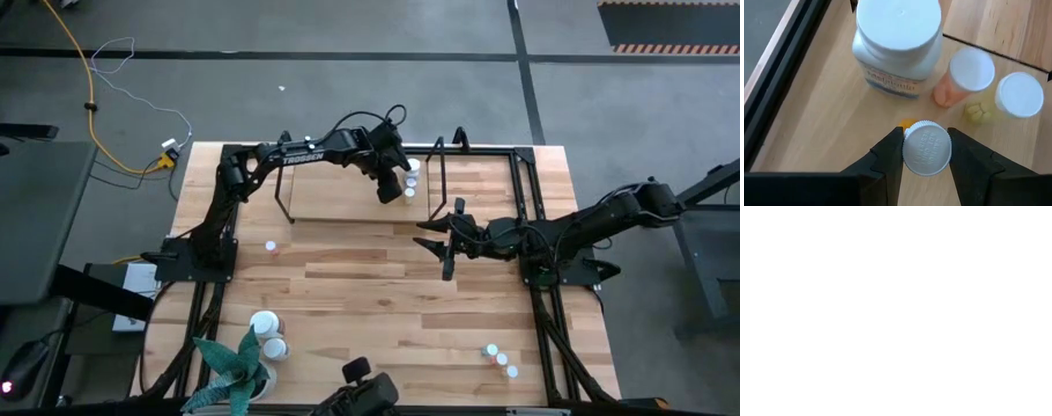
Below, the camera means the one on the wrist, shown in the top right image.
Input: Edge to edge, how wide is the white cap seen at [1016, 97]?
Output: approx. 28 mm
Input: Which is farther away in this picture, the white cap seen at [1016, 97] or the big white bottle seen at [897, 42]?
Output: the white cap
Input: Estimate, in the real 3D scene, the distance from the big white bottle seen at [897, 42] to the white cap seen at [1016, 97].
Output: approx. 76 mm
